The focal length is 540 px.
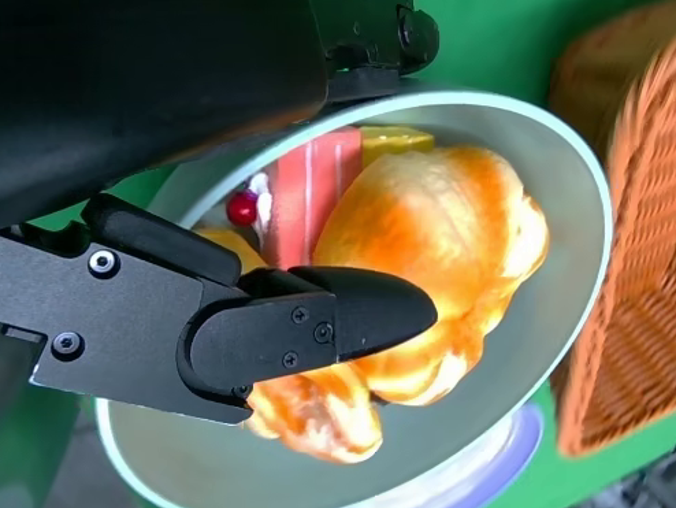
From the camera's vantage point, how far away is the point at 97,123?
0.070 meters

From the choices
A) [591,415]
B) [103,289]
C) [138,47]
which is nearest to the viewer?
[138,47]

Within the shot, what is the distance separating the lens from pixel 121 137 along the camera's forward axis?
0.073m

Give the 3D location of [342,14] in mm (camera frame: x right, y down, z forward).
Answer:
(1, -58, 130)

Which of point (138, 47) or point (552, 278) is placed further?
point (552, 278)

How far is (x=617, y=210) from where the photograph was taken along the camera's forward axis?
0.236 meters

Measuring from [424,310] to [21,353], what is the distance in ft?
1.367

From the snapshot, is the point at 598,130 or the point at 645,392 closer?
the point at 598,130

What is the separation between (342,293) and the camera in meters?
0.126

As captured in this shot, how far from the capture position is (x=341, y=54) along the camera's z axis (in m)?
0.132

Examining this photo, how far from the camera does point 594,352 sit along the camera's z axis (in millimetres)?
283

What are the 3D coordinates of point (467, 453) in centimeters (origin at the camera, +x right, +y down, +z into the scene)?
(11.3, 17.4, 46.6)

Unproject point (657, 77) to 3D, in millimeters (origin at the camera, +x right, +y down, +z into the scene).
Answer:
(120, -66, 198)

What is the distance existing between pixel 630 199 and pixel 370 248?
0.404 feet

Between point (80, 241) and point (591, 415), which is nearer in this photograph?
point (80, 241)

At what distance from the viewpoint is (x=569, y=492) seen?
646 millimetres

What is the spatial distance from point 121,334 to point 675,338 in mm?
425

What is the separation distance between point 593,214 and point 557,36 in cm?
9.4

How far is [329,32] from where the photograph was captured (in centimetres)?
12.5

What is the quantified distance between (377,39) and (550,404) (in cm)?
43.2

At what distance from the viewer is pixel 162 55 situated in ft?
0.245

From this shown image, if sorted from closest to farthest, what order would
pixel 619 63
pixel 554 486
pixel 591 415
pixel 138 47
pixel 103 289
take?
1. pixel 138 47
2. pixel 103 289
3. pixel 619 63
4. pixel 591 415
5. pixel 554 486

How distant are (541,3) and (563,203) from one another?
0.094 meters
